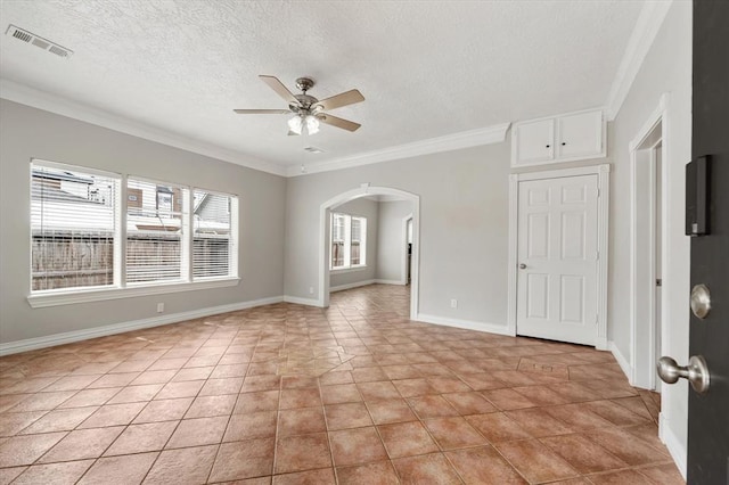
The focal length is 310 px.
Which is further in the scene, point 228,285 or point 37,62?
point 228,285

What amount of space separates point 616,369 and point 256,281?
5.53 m

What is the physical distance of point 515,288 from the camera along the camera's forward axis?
13.9 feet

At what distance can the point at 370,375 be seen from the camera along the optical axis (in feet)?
9.71

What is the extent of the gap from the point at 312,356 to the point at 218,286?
2.85 metres

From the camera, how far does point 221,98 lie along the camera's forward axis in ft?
11.6

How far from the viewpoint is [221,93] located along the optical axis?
3.43m

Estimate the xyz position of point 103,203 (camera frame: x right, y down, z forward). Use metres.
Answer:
(-3.43, -0.52, 4.11)

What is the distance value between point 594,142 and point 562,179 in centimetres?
52

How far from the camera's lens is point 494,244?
174 inches

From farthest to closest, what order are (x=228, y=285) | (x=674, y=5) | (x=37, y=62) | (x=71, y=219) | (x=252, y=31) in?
(x=228, y=285)
(x=71, y=219)
(x=37, y=62)
(x=252, y=31)
(x=674, y=5)

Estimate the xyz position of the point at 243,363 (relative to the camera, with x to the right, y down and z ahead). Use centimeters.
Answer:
(-125, 125, 322)

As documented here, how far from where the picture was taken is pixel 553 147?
157 inches

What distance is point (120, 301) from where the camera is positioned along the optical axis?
4.25 meters

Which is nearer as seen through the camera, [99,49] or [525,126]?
[99,49]

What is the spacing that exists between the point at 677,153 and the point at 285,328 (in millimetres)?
4422

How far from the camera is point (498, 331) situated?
434 centimetres

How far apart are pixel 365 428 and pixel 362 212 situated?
748 centimetres

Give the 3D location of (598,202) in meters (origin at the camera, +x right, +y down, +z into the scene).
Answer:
(2.81, -0.49, 3.76)

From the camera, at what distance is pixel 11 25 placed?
2.43 meters

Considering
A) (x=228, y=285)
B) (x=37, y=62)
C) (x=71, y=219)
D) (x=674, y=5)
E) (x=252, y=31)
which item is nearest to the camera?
(x=674, y=5)

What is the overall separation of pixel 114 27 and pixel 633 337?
4.99m

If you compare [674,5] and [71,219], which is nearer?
[674,5]
